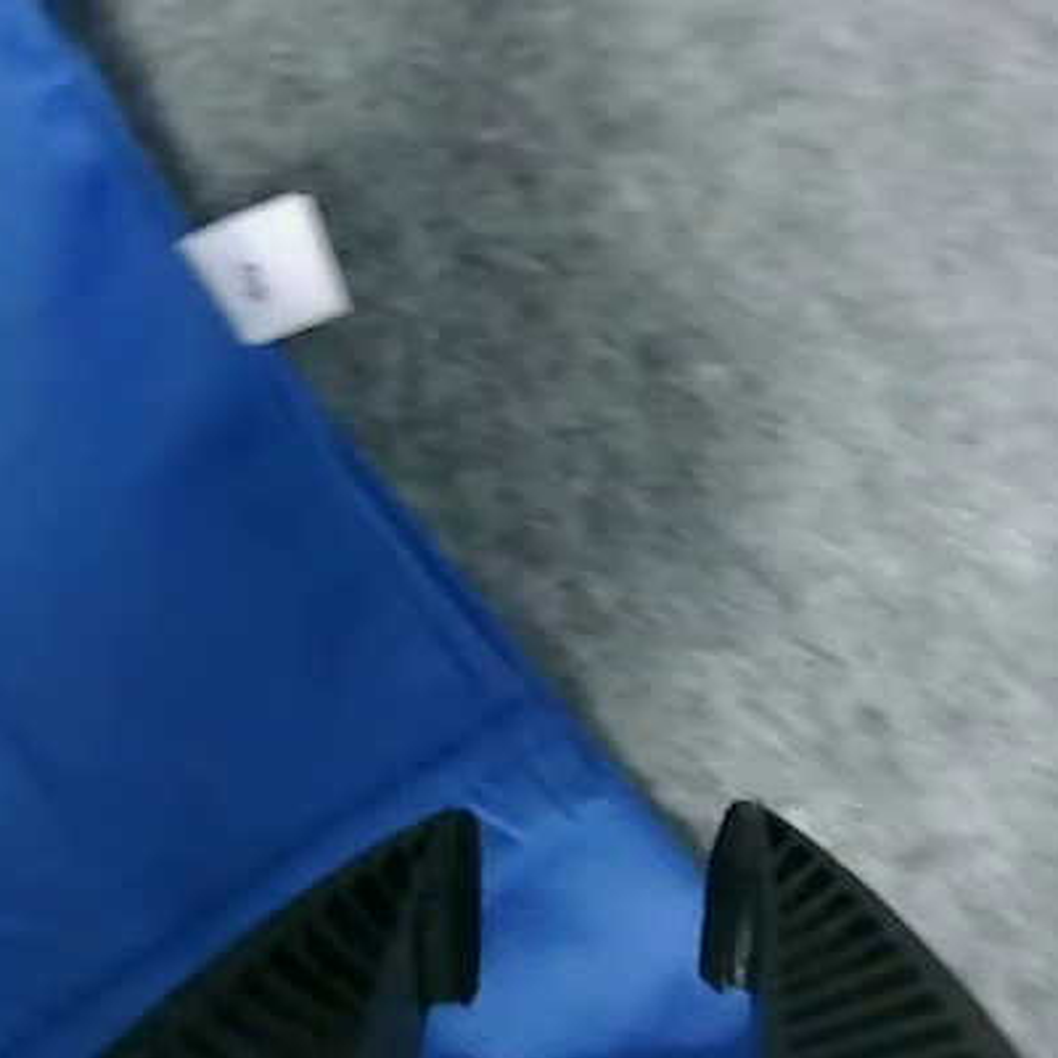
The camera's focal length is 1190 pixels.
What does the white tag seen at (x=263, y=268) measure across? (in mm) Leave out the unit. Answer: 17
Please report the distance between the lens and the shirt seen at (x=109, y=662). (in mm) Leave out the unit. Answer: 154
